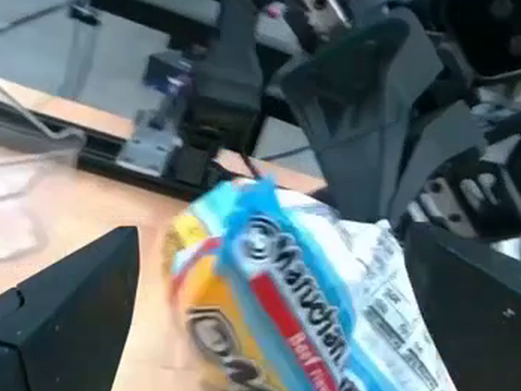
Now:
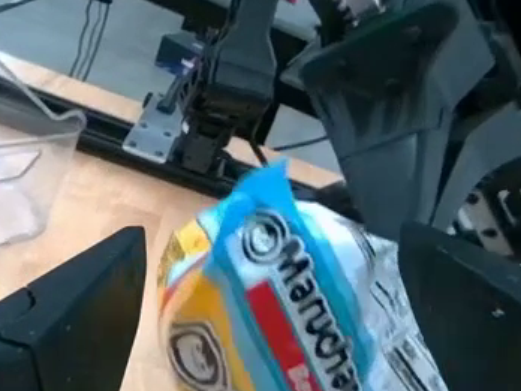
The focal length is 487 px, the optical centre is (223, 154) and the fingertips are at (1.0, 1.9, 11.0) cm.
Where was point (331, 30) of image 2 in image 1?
[305, 45]
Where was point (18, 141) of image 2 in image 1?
[19, 159]
